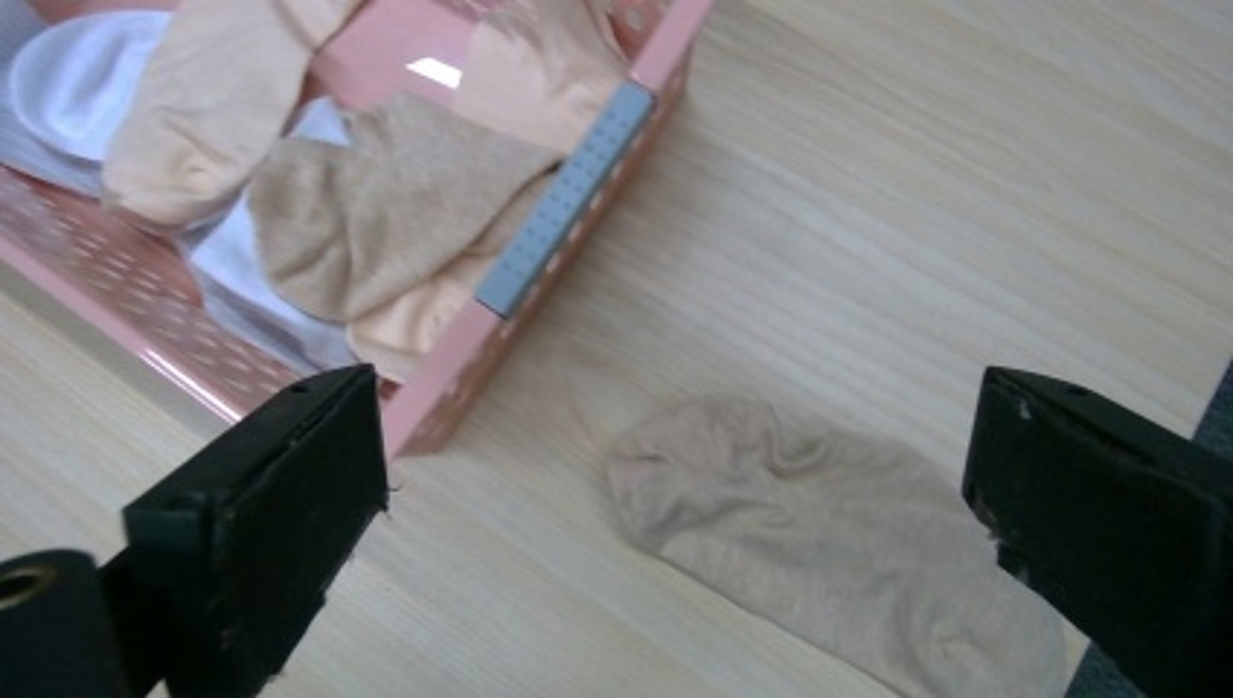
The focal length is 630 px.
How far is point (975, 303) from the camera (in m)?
0.250
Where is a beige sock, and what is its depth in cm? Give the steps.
Location: (809, 519)
Edges: (641, 428), (1063, 657)
Apparent span = sqrt((1063 - 641)^2 + (657 - 428)^2) = 480 px
Physical span: about 17.0 cm
Distance from the camera = focal length * physical span / apparent span = 630 * 17.0 / 480 = 22.3 cm
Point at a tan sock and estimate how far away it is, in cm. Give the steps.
Location: (373, 210)
Edges: (262, 258), (504, 137)
Apparent span = sqrt((504 - 262)^2 + (258 - 137)^2) = 271 px
Physical span: about 10.3 cm
Distance from the camera = focal length * physical span / apparent span = 630 * 10.3 / 271 = 23.9 cm
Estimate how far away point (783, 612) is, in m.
0.233
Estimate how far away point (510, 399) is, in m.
0.253
